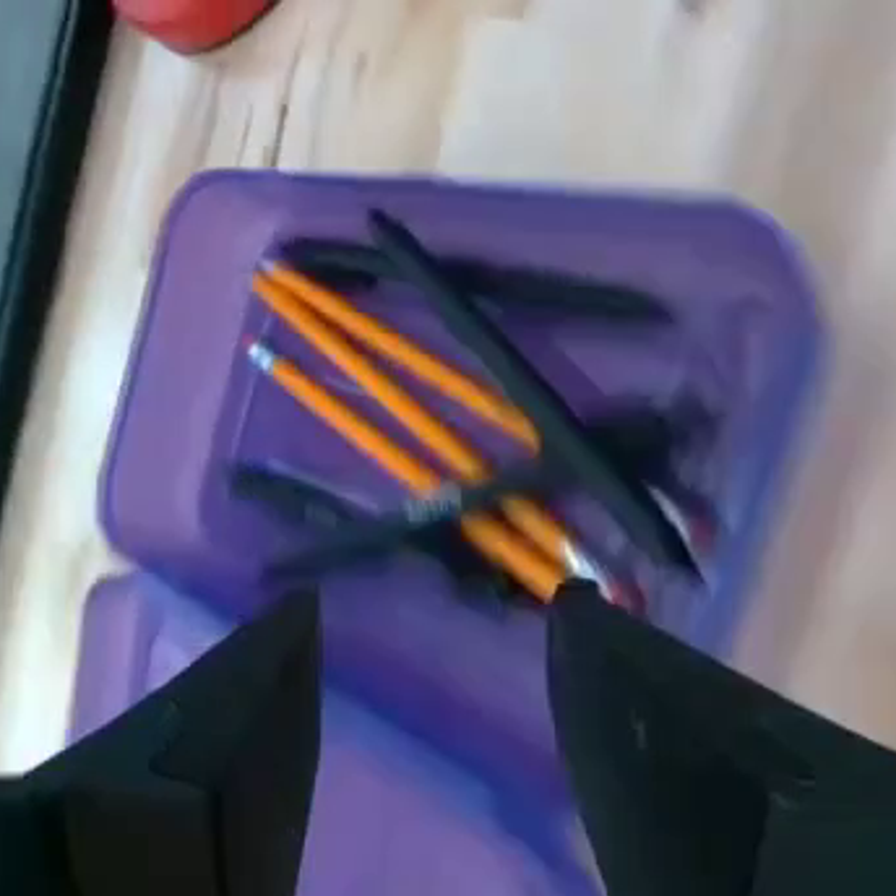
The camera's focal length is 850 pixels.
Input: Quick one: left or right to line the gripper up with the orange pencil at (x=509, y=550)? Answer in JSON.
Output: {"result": "right"}
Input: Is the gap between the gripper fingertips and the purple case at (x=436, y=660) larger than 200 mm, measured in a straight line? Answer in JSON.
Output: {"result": false}
